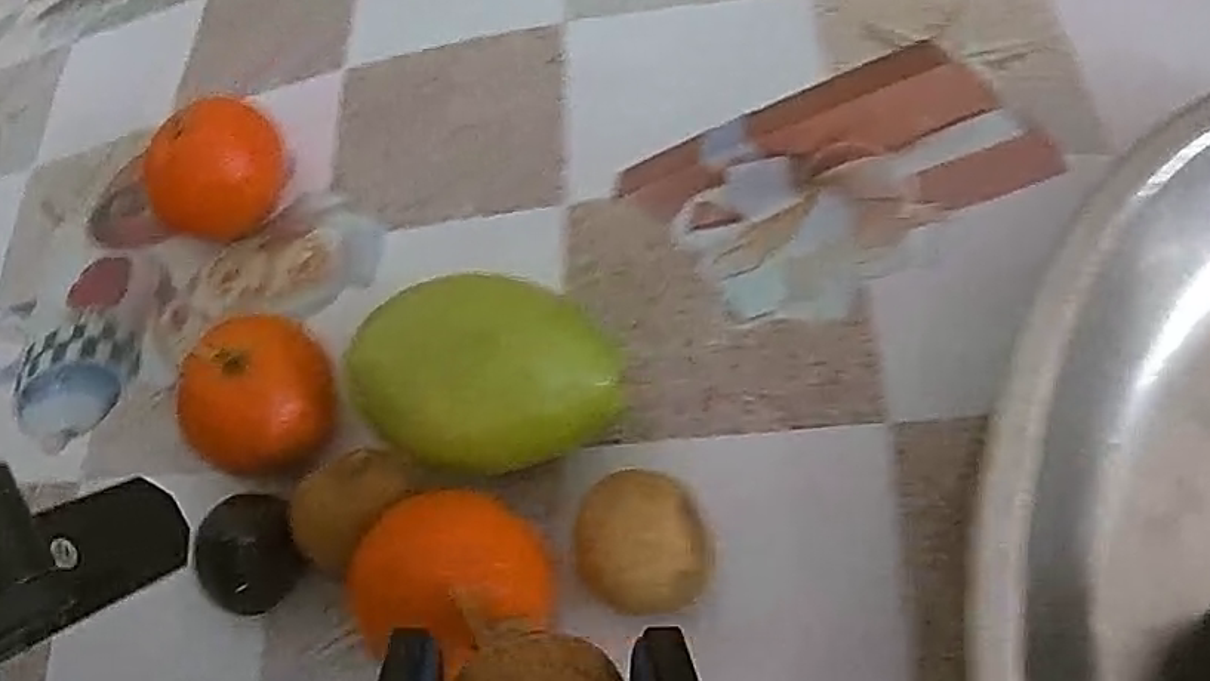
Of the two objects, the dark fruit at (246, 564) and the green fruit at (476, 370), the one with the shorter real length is the dark fruit.
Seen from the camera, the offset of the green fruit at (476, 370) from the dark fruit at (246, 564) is 1.9 inches right, 1.5 inches up and 0.5 inches back.
